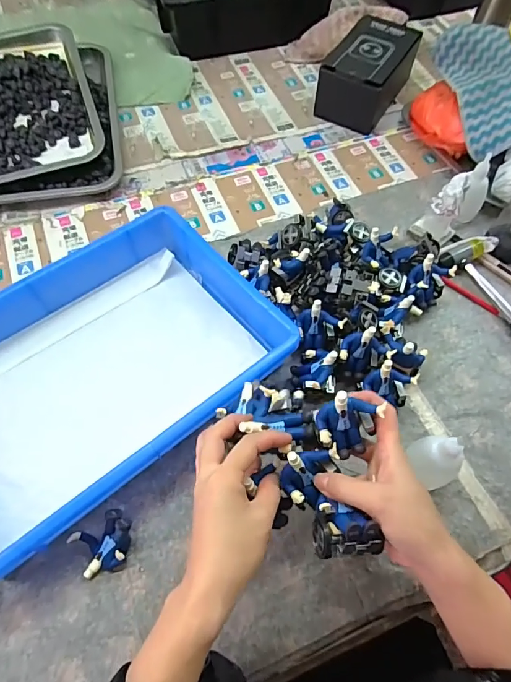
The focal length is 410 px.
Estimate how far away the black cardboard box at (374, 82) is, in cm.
66.3
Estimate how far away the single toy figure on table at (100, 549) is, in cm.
35.9
